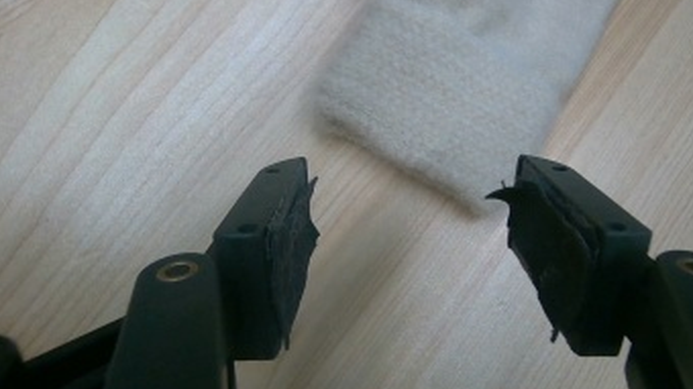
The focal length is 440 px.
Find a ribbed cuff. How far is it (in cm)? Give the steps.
Location: (431, 108)
Edges: (344, 47), (528, 152)
Size in the image = sqrt((528 - 344)**2 + (152 - 47)**2) = 212 px
True size ~ 7.0 cm
Depth = focal length * true size / size in the image = 440 * 7.0 / 212 = 14.5 cm
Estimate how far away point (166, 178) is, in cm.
13.9
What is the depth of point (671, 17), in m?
0.184
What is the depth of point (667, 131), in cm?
17.2
